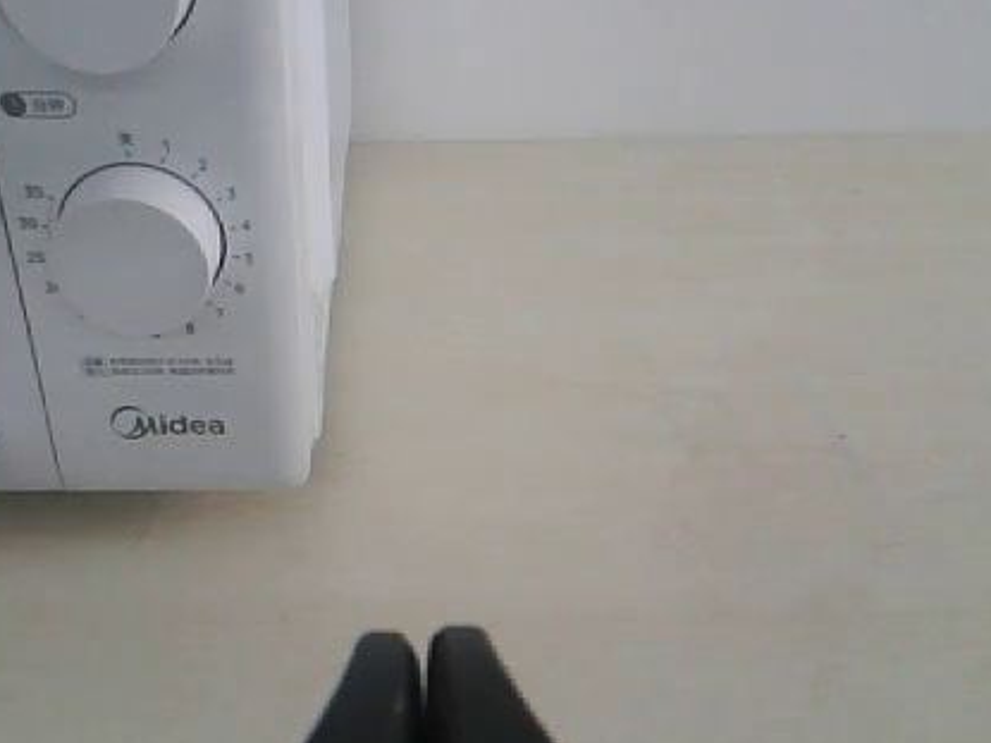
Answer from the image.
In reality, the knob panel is 1.8 inches wide.
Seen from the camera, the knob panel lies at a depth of 12.5 inches.
